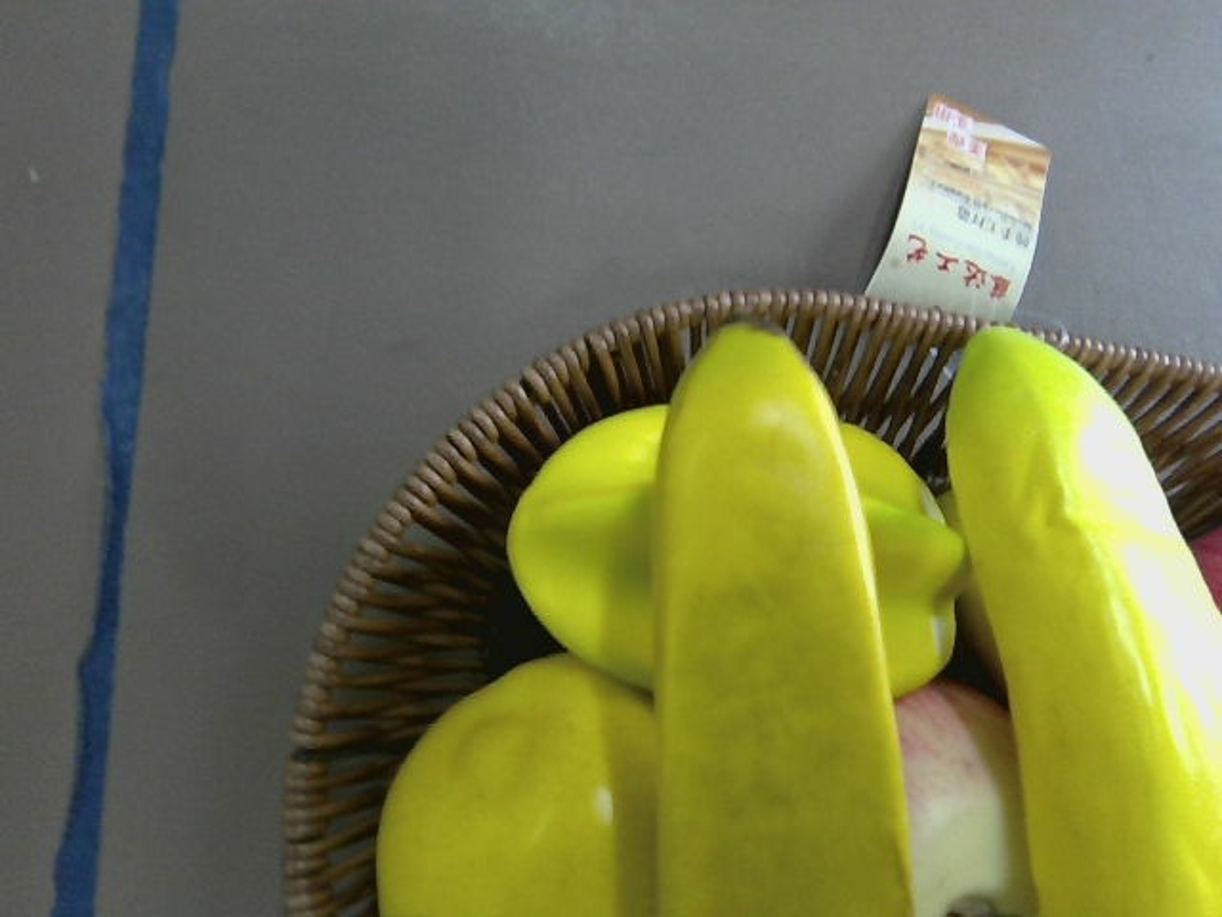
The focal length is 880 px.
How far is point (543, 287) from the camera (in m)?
0.243
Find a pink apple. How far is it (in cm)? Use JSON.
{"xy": [957, 736], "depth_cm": 17.9}
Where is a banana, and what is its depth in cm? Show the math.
Location: (783, 816)
Edges: (657, 623), (876, 618)
Size in pixels = sqrt((876 - 657)**2 + (623 - 618)**2) = 219 px
Actual size ~ 3.4 cm
Distance = focal length * actual size / size in pixels = 880 * 3.4 / 219 = 13.7 cm
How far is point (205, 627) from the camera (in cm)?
22.4
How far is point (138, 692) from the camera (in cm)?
22.1
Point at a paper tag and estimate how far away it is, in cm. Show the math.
Location: (961, 249)
Edges: (903, 195), (1036, 238)
Size in pixels = sqrt((1036 - 903)**2 + (238 - 195)**2) = 140 px
Actual size ~ 4.2 cm
Distance = focal length * actual size / size in pixels = 880 * 4.2 / 140 = 26.4 cm
